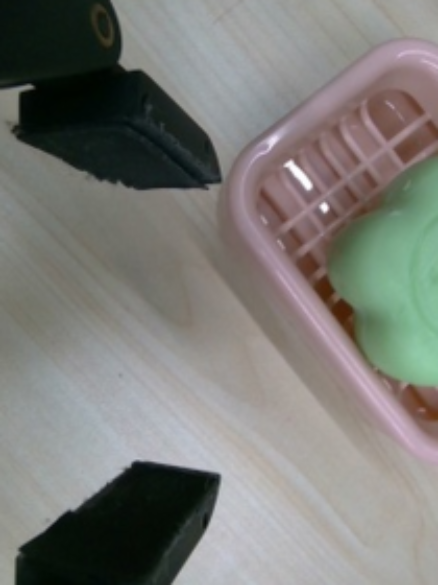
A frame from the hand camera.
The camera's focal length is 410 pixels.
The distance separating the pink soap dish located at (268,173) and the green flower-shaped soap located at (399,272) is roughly 5.0 cm.
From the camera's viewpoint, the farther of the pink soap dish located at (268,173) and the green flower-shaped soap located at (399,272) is the pink soap dish.
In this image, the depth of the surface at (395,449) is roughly 16.1 cm.
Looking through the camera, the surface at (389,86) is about 13.3 cm away.
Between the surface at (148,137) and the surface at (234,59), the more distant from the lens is the surface at (234,59).
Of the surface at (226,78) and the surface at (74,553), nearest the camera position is the surface at (74,553).
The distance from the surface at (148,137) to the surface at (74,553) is 7.3 cm.
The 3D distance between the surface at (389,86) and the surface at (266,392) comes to 11.5 cm.
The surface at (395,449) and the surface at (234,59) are 16.1 cm apart.
